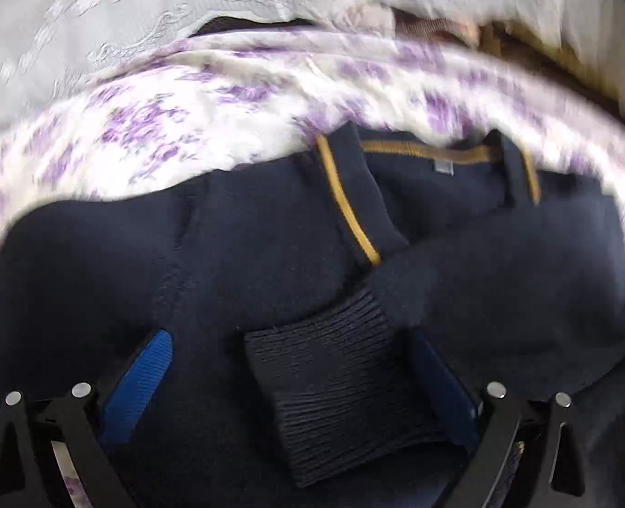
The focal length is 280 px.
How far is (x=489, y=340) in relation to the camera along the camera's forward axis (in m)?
0.096

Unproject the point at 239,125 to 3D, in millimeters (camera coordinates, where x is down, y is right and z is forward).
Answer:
(-87, -48, 173)

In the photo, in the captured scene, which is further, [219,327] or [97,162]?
[97,162]

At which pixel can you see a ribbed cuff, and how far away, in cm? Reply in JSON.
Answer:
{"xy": [337, 392], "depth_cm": 8.9}

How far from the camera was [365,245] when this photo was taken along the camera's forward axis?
0.407ft

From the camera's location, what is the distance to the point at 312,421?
8.2cm

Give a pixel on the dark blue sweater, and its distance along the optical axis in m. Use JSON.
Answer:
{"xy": [209, 264], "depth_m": 0.111}

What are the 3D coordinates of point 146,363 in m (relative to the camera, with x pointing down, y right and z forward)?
(0.037, -0.055, 0.077)

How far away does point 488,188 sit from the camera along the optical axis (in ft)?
0.494

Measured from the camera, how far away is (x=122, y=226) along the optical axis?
0.111 metres

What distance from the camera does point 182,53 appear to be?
9.24 inches

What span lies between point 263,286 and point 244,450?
6.3 centimetres

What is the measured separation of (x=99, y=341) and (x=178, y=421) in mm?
47

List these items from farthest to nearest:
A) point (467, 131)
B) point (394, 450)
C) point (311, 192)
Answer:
point (467, 131) > point (311, 192) > point (394, 450)

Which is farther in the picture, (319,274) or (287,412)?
(319,274)

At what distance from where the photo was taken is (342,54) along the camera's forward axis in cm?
21.0

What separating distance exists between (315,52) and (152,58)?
0.676 feet

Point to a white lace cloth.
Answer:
(61,20)

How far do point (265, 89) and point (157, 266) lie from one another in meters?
0.161

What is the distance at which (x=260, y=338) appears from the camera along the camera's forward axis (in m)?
0.098
